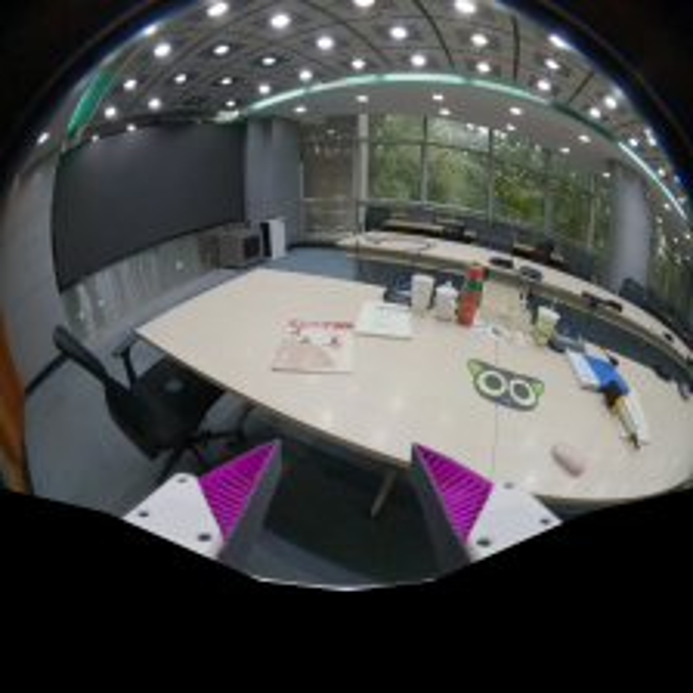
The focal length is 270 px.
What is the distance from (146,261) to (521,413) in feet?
14.051

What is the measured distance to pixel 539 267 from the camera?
203.1cm

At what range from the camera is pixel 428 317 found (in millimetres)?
984

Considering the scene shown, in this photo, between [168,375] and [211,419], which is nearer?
[168,375]

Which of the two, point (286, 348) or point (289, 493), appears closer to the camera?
point (286, 348)

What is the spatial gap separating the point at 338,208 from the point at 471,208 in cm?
273.0

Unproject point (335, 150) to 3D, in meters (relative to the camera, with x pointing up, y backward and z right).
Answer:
(4.029, -4.500, -0.233)

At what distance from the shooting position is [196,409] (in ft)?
3.159

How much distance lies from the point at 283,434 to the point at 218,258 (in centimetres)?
389.9

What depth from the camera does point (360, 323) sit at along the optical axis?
90.9 centimetres

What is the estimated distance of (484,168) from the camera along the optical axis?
3.827 meters

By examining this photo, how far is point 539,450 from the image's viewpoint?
0.448 meters

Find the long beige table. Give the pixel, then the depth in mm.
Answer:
(249, 326), 904 mm

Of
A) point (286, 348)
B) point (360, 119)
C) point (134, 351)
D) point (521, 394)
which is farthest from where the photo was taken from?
point (360, 119)

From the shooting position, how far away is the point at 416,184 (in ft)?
14.867

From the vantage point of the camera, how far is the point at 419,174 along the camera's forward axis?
14.457 feet

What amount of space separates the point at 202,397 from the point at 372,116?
5.802m

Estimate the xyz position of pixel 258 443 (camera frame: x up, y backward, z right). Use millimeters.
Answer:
(-537, -1358, -484)
